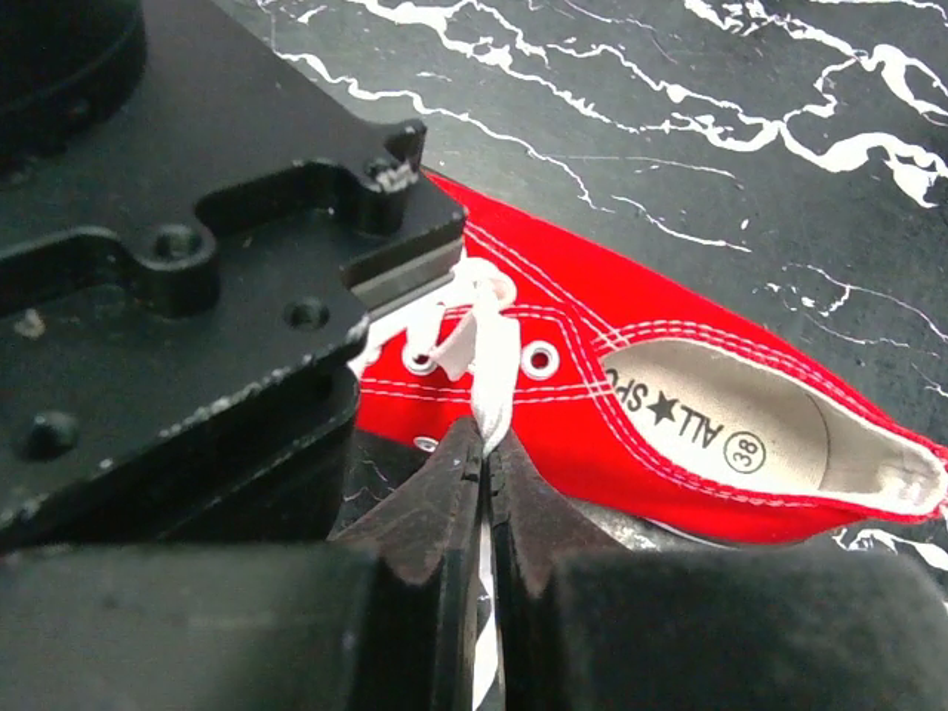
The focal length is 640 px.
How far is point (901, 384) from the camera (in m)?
0.228
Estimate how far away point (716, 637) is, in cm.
3.1
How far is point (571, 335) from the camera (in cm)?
16.5
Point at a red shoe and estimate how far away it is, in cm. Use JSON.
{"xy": [688, 425], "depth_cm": 19.3}
